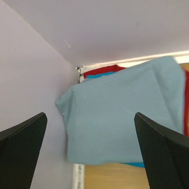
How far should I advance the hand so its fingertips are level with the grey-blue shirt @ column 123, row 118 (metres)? The grey-blue shirt @ column 123, row 118 is 0.105m ahead.
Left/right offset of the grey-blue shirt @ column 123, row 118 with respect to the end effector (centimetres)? My estimate is 6.7cm to the right.
